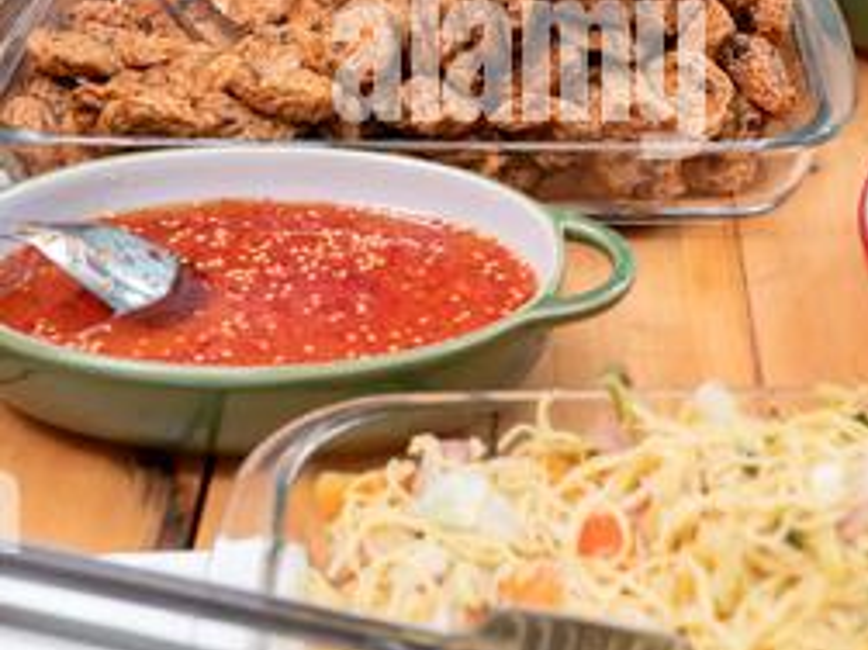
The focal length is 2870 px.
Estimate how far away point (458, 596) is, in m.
1.035
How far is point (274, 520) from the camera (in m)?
1.058
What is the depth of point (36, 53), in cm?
131.2
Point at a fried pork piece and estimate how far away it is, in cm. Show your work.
Pixel: (185, 115)
Endpoints: (102, 108), (292, 133)
Size in pixels = √((292 − 102)² + (133 − 108)²) = 192 px
True size ≈ 8.5 cm
Depth = focal length × true size / size in pixels = 2870 × 8.5 / 192 = 127.1 cm
